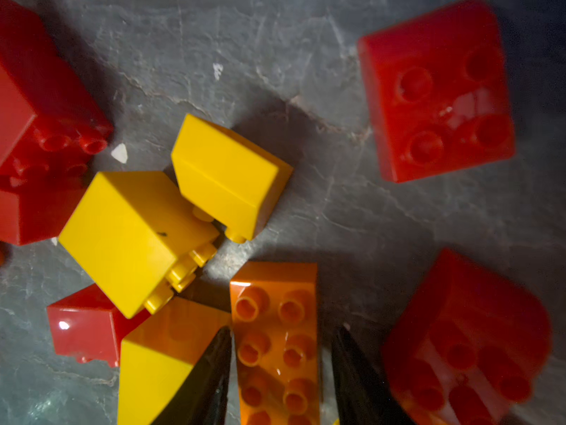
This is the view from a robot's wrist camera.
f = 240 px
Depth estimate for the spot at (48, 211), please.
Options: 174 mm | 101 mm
101 mm
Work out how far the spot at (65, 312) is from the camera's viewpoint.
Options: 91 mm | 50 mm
91 mm
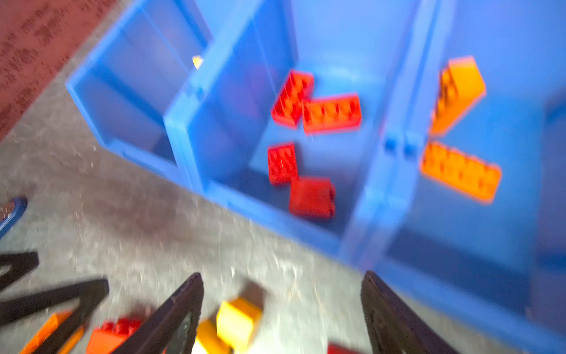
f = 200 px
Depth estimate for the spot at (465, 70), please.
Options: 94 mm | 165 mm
165 mm
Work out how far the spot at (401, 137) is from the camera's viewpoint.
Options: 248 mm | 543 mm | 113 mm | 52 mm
113 mm
